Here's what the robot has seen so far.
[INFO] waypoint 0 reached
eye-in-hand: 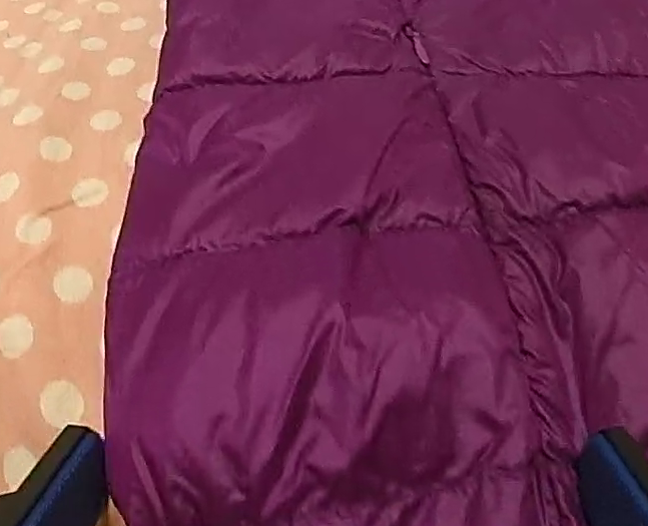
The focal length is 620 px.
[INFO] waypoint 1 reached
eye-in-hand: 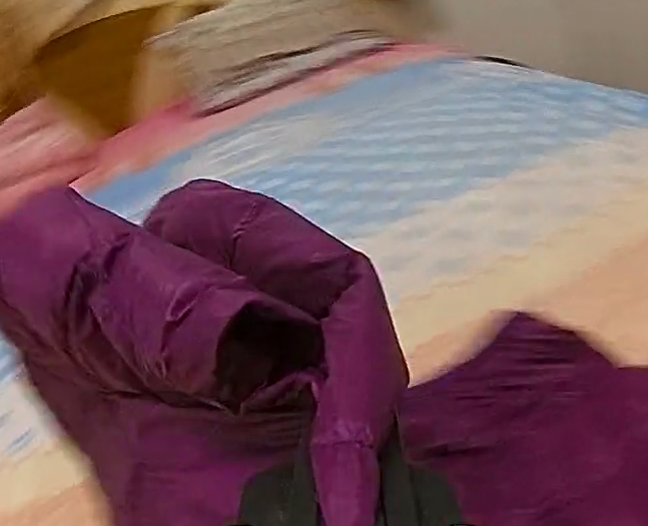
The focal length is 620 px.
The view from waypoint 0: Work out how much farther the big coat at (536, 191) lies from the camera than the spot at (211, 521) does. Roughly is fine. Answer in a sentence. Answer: Relative to the camera, the big coat at (536, 191) is deeper than the spot at (211, 521) by 4 centimetres.
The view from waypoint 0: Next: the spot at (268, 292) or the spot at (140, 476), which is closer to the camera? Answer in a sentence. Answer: Between the spot at (268, 292) and the spot at (140, 476), the one that comes first in depth is the spot at (140, 476).
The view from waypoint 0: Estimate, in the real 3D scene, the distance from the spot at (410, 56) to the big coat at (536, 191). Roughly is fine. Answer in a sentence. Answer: A straight line from the spot at (410, 56) to the big coat at (536, 191) would be 6 centimetres long.
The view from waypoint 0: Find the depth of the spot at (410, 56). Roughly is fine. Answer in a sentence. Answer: The range from the camera to the spot at (410, 56) is 18 centimetres.
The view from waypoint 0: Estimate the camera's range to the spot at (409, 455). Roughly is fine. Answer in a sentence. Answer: The camera is separated from the spot at (409, 455) by 11 centimetres.
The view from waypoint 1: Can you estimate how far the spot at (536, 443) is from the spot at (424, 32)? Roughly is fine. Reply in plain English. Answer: Straight-line distance, the spot at (424, 32) to the spot at (536, 443): 186 centimetres.
